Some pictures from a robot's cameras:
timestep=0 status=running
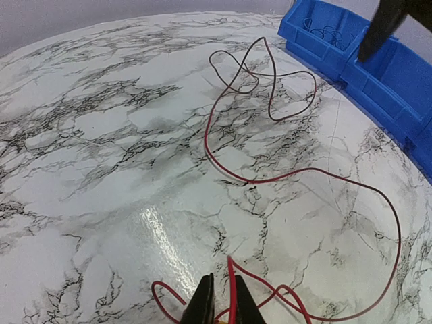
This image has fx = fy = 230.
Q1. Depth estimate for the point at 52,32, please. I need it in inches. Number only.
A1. 13.3

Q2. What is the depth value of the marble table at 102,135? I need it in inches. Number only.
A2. 7.6

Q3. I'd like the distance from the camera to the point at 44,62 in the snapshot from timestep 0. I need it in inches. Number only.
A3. 10.3

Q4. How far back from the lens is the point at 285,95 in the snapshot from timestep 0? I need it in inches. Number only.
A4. 11.0

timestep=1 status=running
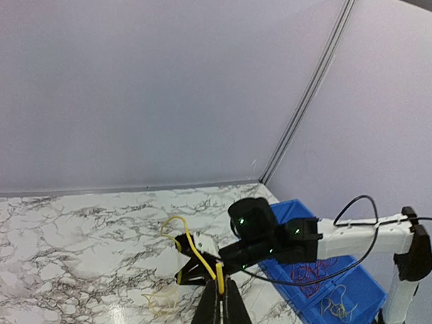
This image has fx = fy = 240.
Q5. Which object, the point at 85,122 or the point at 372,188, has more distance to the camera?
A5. point at 372,188

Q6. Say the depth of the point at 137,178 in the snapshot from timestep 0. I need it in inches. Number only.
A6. 6.8

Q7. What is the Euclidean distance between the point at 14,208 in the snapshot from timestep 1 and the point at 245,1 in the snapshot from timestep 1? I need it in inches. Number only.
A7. 33.0

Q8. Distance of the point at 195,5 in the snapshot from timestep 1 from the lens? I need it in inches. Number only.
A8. 20.1

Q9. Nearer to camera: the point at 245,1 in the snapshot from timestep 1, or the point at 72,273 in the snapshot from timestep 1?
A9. point at 72,273 in the snapshot from timestep 1

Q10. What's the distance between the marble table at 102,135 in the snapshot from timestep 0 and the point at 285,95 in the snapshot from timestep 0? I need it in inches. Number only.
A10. 8.8

